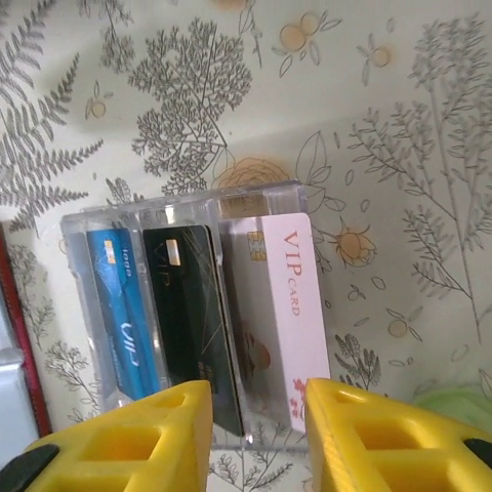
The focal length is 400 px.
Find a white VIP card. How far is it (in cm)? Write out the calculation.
Pixel: (270, 263)
Opposite edges: (264, 217), (290, 425)
Apparent size = √((290 − 264)² + (425 − 217)²) = 210 px
Actual size ≈ 8.3 cm
Depth = focal length × actual size ÷ apparent size = 400 × 8.3 ÷ 210 = 15.8 cm
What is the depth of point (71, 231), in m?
0.205
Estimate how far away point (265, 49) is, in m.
0.190
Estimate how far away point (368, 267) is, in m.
0.200
